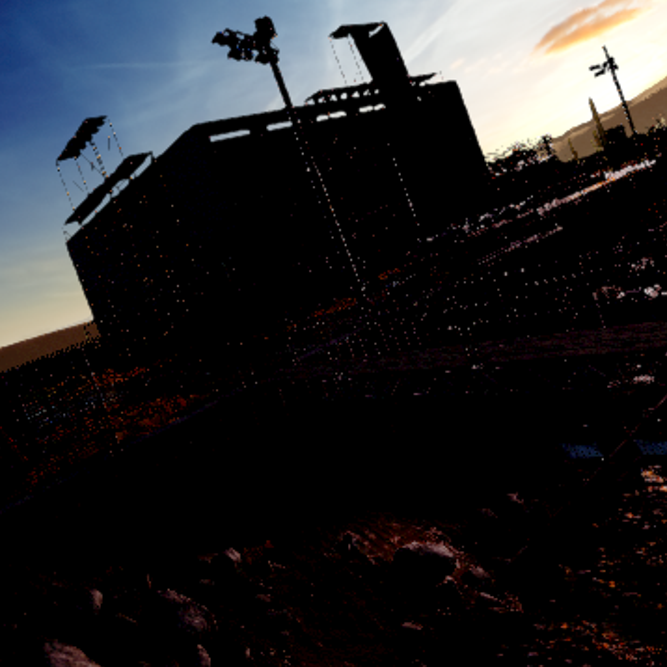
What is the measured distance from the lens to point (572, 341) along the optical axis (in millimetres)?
10293

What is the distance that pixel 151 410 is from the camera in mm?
17966

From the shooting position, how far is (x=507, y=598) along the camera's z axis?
47.7 feet

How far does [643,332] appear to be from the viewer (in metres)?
9.51
